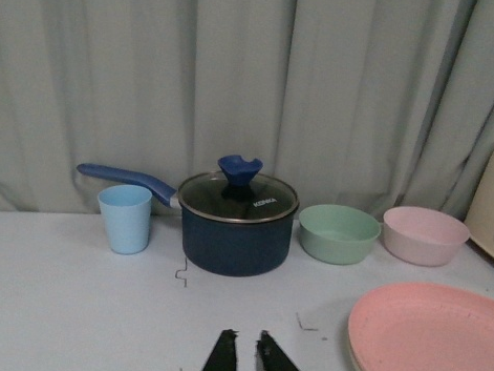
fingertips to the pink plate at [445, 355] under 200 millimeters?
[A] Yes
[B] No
B
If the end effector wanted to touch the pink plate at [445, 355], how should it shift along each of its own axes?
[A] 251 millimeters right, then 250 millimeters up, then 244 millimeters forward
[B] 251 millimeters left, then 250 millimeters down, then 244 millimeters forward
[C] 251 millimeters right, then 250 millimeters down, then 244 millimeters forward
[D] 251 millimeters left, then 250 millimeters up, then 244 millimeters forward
C
